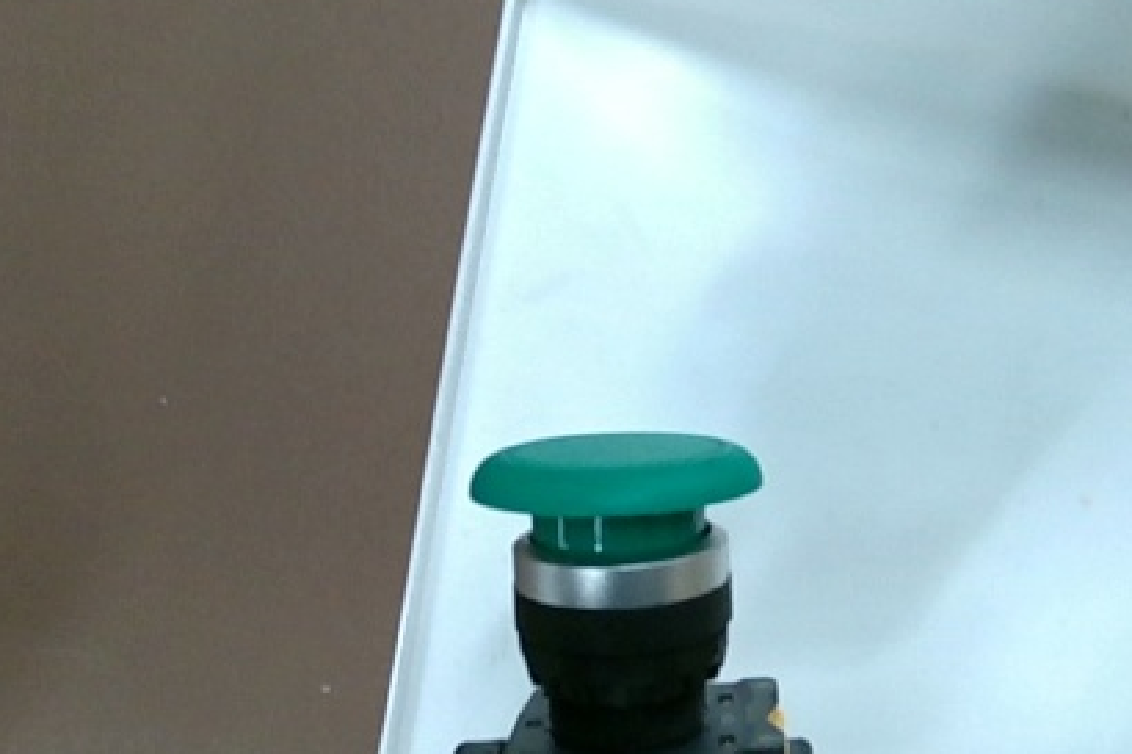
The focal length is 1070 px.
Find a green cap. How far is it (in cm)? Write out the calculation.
Position in the image: (600, 495)
Opposite edges: (473, 498), (733, 498)
Apparent size = 733 - 473 = 260 px
Actual size ~ 3.4 cm
Depth = focal length * actual size / apparent size = 1070 * 3.4 / 260 = 14.0 cm
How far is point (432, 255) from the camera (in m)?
0.298
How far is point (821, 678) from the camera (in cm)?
22.9
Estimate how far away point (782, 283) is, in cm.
21.9
